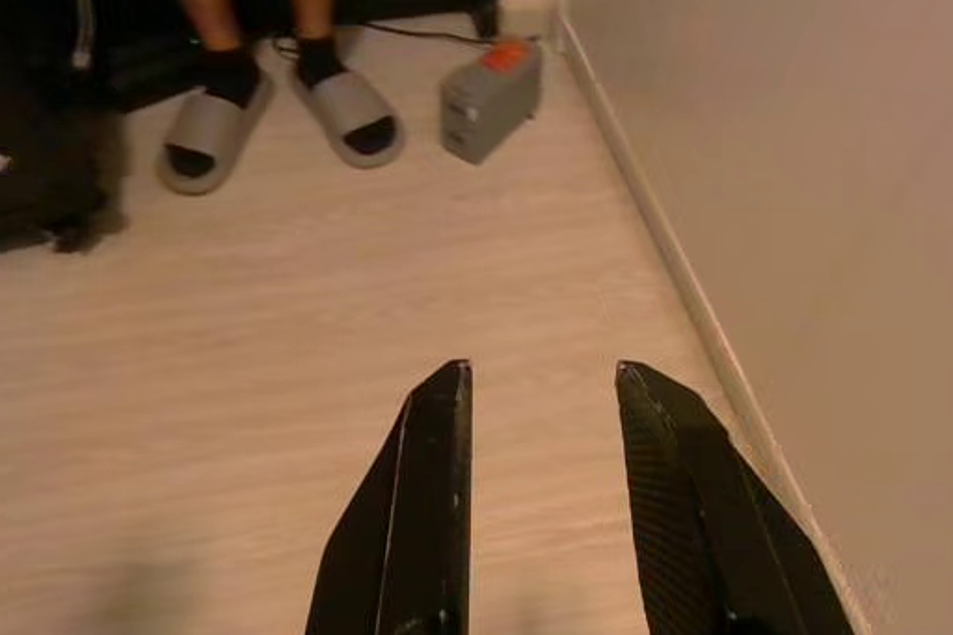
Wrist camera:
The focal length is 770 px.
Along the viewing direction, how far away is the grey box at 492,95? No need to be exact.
109 cm
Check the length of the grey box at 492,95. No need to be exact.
20 cm
